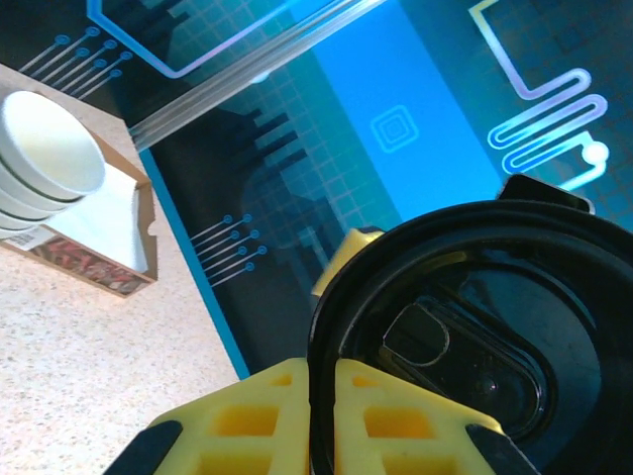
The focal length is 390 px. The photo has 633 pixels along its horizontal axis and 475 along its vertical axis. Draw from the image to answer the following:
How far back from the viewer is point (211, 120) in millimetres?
843

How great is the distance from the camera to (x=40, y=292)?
43.7 cm

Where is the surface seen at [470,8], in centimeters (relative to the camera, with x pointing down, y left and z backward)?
(-43.4, -29.3, -73.5)

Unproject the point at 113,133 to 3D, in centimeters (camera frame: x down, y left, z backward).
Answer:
(-19.7, 38.7, -74.4)

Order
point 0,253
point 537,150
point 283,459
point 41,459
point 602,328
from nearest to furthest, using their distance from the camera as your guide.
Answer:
point 283,459 < point 602,328 < point 41,459 < point 0,253 < point 537,150

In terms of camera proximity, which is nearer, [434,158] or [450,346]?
[450,346]

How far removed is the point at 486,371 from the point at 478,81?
757 millimetres

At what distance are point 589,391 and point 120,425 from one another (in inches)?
19.43

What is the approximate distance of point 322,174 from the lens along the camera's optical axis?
79.0 cm

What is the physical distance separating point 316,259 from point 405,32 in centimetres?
47.6

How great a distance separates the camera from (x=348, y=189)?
0.777m

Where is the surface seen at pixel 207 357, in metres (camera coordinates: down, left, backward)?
(0.206, 0.188, -0.676)

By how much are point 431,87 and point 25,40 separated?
0.659 metres

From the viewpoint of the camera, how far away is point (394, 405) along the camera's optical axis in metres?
0.070

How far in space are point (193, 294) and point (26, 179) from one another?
479mm

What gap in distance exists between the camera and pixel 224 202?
2.727 feet

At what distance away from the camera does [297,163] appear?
2.628 ft

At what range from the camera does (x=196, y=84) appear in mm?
807

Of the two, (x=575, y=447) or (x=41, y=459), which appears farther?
(x=41, y=459)

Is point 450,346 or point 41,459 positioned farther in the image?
point 41,459

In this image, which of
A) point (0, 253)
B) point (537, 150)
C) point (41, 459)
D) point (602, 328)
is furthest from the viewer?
point (537, 150)

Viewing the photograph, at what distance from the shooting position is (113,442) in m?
0.432

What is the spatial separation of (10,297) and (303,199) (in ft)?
1.667
